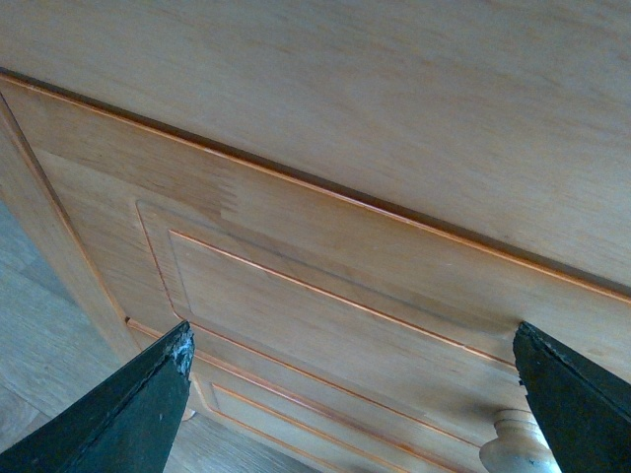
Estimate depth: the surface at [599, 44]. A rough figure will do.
53mm, roughly.

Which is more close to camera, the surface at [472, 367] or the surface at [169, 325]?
I'd say the surface at [472, 367].

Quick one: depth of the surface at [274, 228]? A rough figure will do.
I'd say 104mm.

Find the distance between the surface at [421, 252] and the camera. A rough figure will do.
Its depth is about 90mm.

